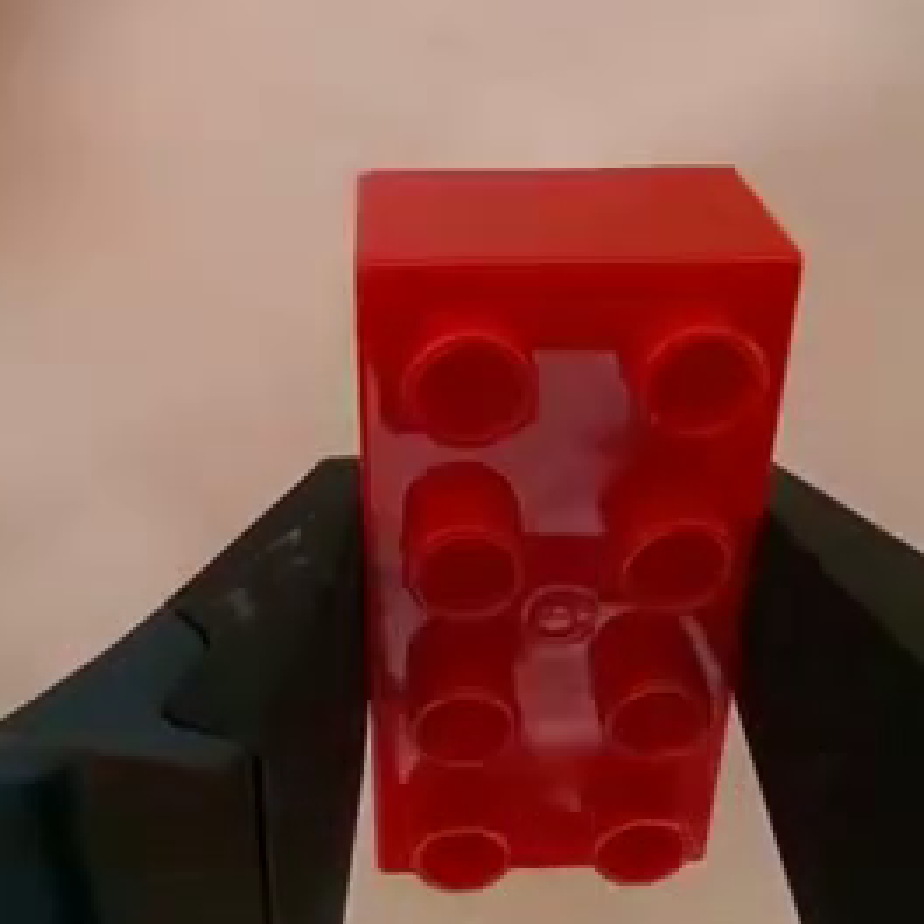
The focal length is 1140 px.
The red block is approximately thirty-one millimetres in width.
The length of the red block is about sixty-one millimetres.
